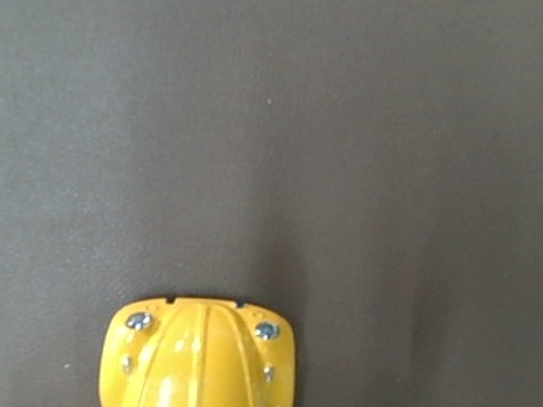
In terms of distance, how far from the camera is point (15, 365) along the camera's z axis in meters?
0.16

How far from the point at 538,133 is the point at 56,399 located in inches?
5.80

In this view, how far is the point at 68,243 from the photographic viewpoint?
165 mm

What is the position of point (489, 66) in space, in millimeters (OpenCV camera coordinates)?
(57, -36, 172)

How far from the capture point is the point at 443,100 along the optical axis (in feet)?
0.56

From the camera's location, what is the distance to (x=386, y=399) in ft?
0.56

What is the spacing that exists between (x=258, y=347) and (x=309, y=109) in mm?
63

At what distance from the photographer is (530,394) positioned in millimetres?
172

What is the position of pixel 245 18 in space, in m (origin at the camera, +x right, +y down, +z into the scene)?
(-0.007, -0.047, 0.168)

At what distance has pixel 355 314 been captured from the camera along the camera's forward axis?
0.17 m

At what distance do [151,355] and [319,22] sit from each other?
0.09 meters

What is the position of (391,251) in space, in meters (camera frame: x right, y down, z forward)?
(0.032, 0.013, 0.170)

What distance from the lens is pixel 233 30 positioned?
16.8 centimetres

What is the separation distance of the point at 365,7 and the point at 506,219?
0.220ft

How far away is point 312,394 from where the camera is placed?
169 mm

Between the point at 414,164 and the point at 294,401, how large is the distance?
7.1 centimetres

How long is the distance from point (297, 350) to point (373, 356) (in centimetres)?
2.1

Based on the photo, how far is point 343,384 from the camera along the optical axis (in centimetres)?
16.9
